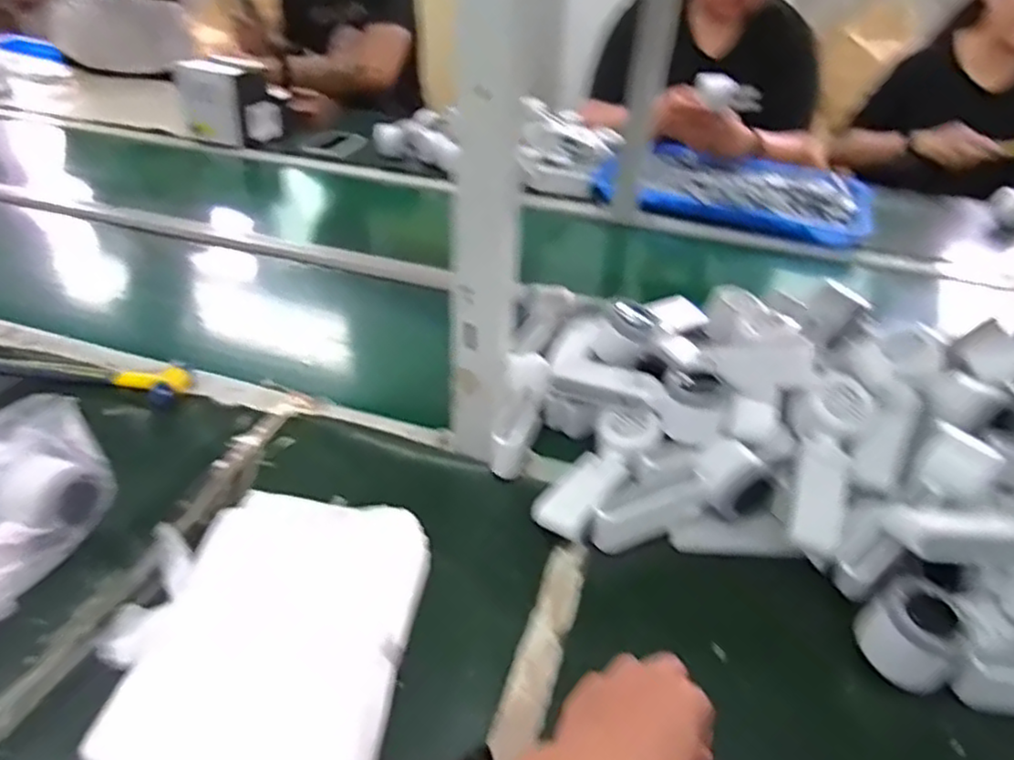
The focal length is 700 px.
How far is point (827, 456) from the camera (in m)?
0.581
